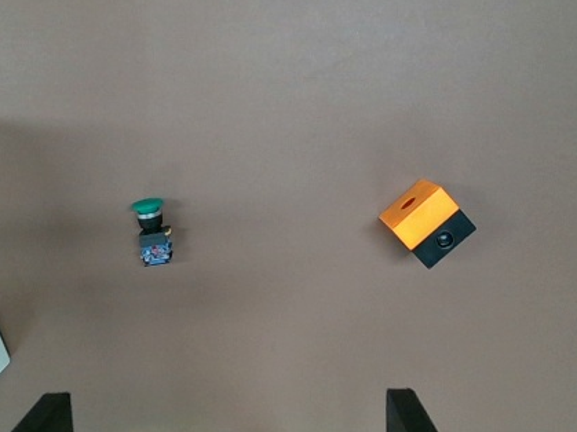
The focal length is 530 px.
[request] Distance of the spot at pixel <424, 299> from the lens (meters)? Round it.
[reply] The camera is 0.70 m from the spot at pixel <424, 299>.
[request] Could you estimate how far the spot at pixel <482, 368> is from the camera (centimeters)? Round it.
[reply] It's roughly 73 cm from the lens.
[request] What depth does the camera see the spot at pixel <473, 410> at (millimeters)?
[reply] Somewhere near 739 mm.
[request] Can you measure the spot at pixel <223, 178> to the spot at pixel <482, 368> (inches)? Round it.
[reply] About 17 in, straight-line.
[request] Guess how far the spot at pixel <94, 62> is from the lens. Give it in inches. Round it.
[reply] Close to 25 in.
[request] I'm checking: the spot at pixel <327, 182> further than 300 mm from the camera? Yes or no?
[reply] yes
